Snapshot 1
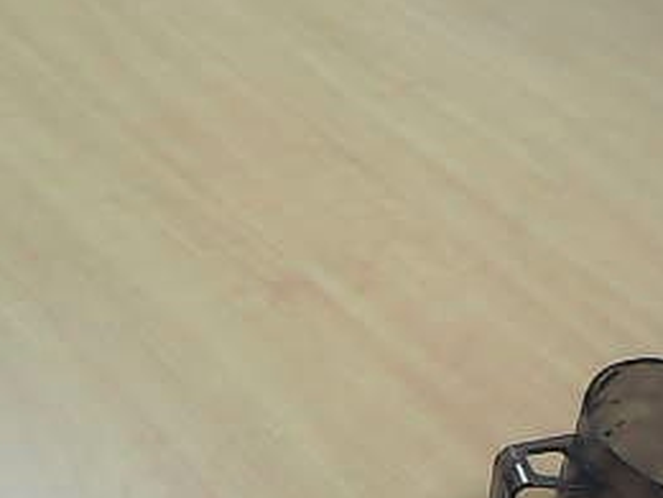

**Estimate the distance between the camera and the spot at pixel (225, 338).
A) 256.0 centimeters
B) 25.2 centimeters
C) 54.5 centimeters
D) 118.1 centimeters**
C)

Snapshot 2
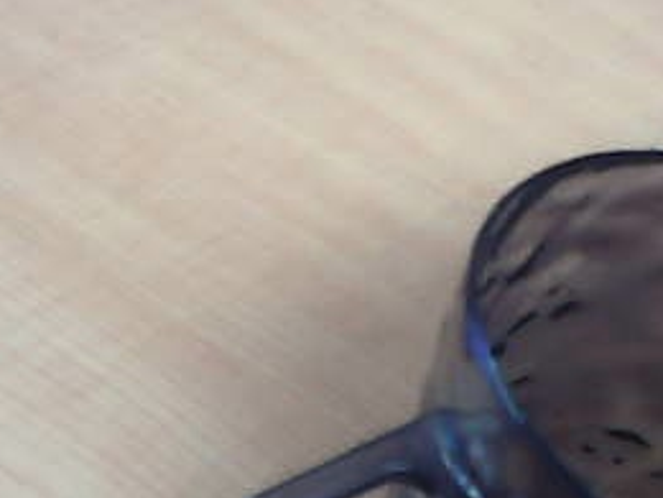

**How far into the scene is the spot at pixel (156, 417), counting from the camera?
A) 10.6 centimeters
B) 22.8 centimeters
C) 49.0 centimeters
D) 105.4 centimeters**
B)

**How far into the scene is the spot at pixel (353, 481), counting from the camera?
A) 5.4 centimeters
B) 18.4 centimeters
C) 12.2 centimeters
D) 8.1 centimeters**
C)

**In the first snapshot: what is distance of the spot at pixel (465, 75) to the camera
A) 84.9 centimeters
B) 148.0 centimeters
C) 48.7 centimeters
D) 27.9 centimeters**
A)

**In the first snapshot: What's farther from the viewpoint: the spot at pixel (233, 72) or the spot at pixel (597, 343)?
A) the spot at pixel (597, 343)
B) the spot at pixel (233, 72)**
B)

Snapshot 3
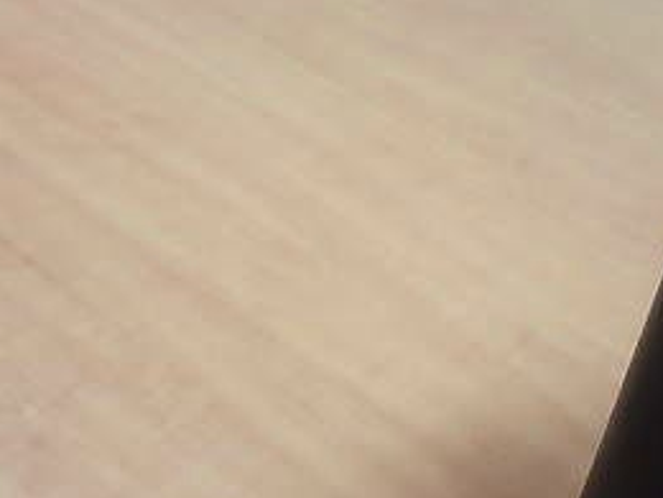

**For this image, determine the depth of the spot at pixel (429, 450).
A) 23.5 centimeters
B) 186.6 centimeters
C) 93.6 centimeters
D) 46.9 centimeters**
D)

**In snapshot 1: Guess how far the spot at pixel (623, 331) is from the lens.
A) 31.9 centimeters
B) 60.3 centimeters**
B)

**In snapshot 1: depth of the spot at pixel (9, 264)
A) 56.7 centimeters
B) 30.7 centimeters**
A)

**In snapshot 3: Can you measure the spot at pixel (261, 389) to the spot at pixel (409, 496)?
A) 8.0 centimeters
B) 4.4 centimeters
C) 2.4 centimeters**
A)

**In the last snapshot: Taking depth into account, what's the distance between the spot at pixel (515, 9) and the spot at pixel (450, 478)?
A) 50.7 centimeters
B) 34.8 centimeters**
A)

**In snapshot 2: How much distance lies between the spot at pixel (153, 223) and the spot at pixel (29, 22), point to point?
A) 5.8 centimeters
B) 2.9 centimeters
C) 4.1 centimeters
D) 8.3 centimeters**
D)

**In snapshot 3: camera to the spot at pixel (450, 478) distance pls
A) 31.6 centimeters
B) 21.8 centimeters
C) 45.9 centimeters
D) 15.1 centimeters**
C)

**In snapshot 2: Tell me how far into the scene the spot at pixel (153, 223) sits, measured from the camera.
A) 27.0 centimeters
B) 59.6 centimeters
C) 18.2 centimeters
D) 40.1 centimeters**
A)

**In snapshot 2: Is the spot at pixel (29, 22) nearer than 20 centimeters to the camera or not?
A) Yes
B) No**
B)

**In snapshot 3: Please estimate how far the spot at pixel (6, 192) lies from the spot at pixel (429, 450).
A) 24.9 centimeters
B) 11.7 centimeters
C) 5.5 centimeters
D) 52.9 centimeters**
A)

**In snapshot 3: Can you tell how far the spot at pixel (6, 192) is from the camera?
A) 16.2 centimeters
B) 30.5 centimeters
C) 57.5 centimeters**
C)

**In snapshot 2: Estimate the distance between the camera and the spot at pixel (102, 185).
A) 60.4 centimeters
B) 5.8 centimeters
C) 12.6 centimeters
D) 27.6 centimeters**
D)

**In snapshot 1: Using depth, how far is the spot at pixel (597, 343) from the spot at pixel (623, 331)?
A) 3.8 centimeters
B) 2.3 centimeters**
B)

